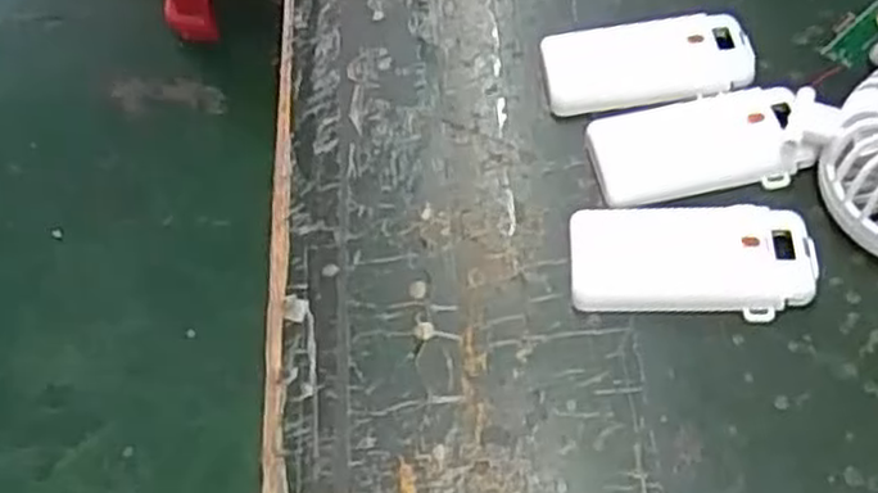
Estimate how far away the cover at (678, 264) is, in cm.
36.5
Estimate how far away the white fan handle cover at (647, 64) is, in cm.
42.1
